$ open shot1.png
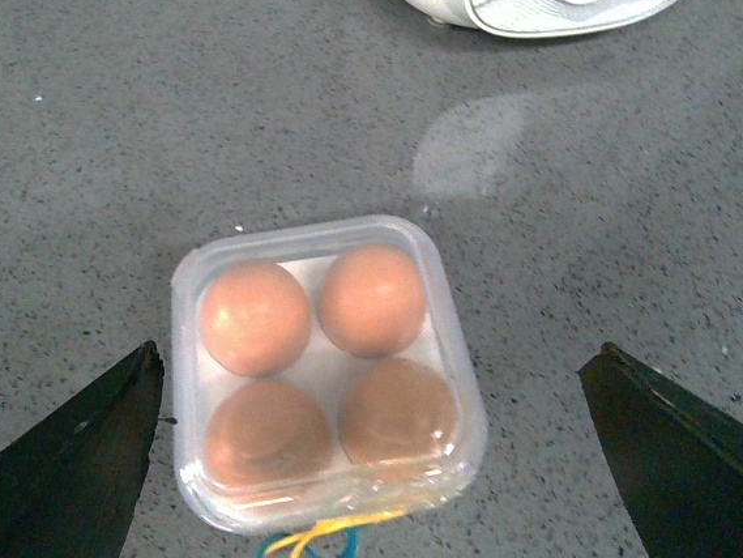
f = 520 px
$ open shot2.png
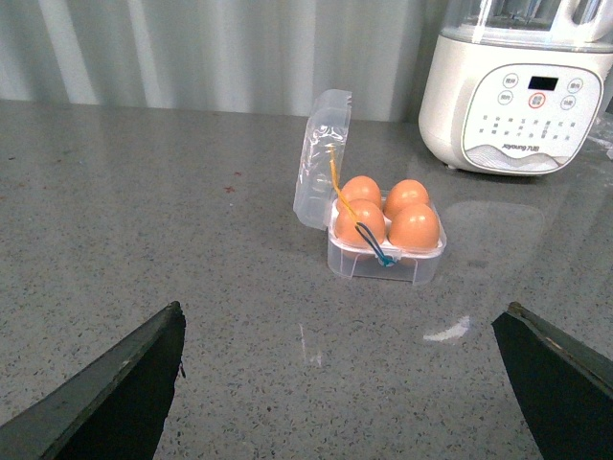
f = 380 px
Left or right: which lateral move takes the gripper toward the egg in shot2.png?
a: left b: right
b
